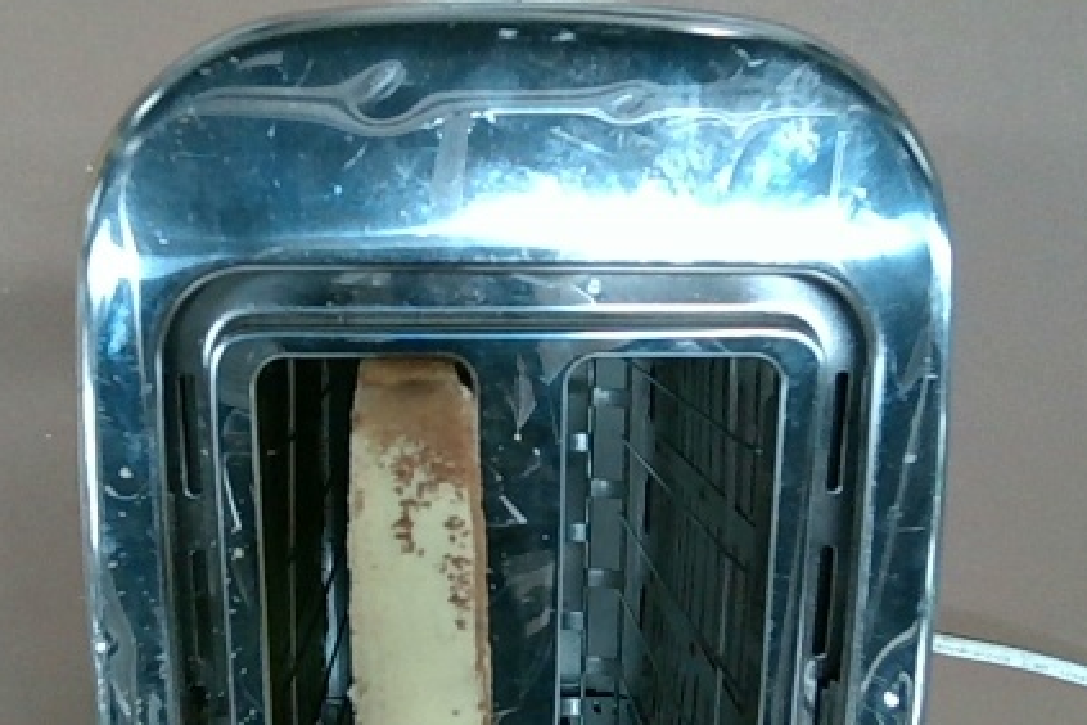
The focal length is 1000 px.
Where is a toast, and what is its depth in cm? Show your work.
Position in the image: (422, 682)
Edge pixels: (348, 695), (489, 692)
Size in pixels = √((489 - 348)² + (695 - 692)²) = 141 px
Actual size ≈ 1.9 cm
Depth = focal length × actual size / size in pixels = 1000 × 1.9 / 141 = 13.5 cm
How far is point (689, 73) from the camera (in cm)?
15.6
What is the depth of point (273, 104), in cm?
15.4
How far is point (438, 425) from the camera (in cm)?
14.7
